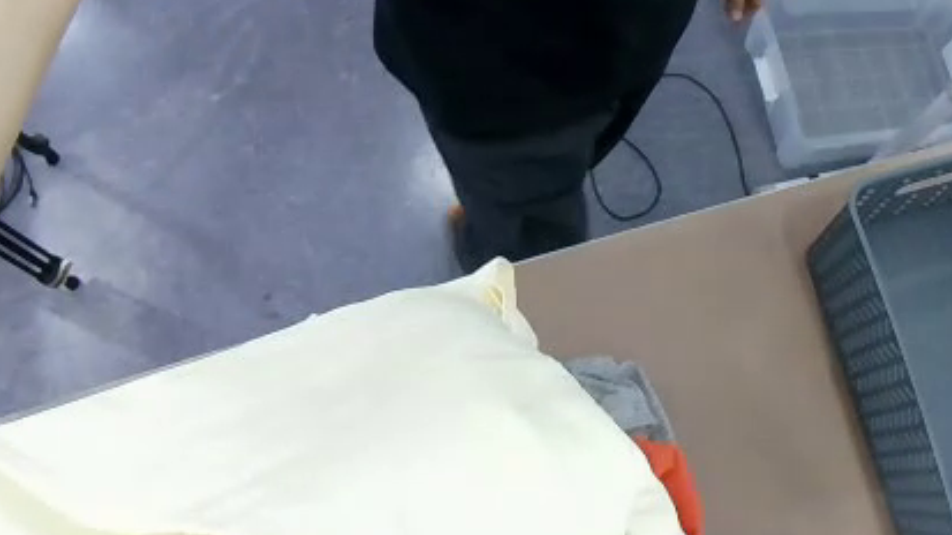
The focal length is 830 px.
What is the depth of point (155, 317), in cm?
149.7
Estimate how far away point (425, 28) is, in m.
0.624
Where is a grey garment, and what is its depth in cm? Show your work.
Position in the image: (618, 377)
Opposite edges: (594, 358), (670, 442)
Size in pixels = sqrt((670 - 594)^2 + (442 - 358)^2) = 113 px
Real size ≈ 9.1 cm
Depth = focal length * real size / size in pixels = 830 * 9.1 / 113 = 66.8 cm
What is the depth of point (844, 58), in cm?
167.1
